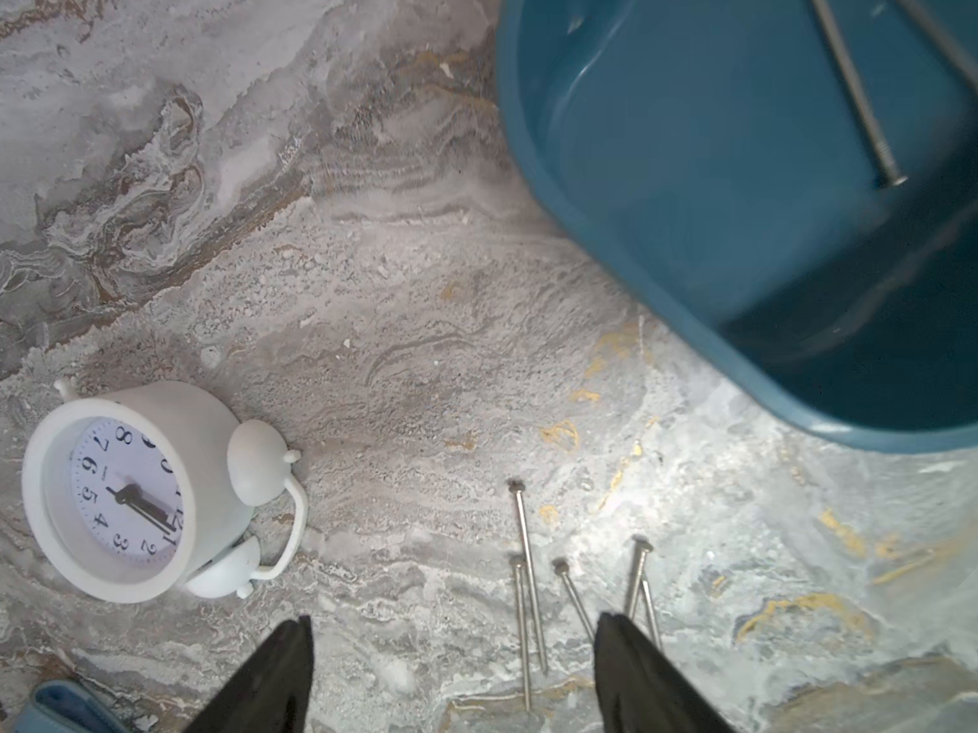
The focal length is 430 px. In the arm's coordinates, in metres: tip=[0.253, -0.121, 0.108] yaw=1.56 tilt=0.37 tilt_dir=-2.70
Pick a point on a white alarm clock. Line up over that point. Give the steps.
White alarm clock: at (150, 478)
Spot straight below the gripper: (492, 474)
Gap right in the image: about -0.148 m
Gap up in the image: about 0.000 m
Image right, in the arm's axes = (cos(yaw), sin(yaw)) = (cos(1.56), sin(1.56)) = (0.011, 1.000)
Image up, in the arm's axes = (-sin(yaw), cos(yaw)) = (-1.000, 0.011)
Move = gap right * image right + gap up * image up = -0.148 * (0.011, 1.000) + 0.000 * (-1.000, 0.011) = (-0.002, -0.148) m
Target = tip + move = (0.253, -0.121) + (-0.002, -0.148) = (0.251, -0.269) m
Distance to move = sqrt((-0.002)^2 + (-0.148)^2) = 0.148 m
Lined up before moving (within 0.02 m)? 0.148 >= 0.02, so no
